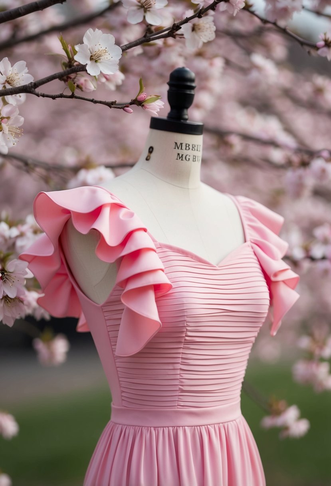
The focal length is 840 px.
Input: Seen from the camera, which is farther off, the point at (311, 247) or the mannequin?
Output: The point at (311, 247)
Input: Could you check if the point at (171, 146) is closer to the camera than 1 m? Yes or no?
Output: No
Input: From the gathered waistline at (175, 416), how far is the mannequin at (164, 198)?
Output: 0.41 m
